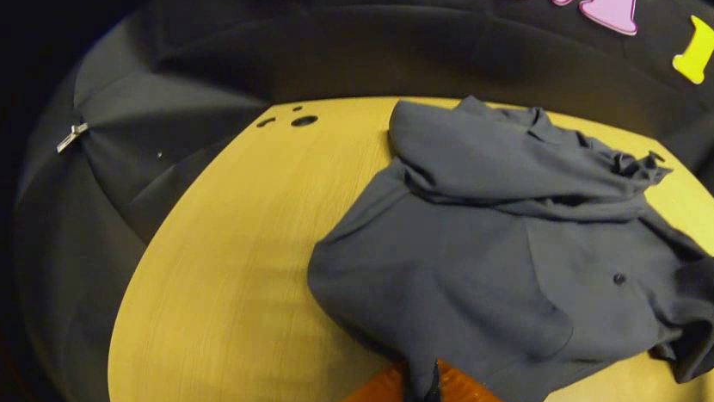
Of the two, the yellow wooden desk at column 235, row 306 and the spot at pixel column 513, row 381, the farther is the yellow wooden desk at column 235, row 306.
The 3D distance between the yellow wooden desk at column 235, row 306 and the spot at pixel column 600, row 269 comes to 350 millimeters.
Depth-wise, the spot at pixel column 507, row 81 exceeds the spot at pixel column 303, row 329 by 292 millimeters.
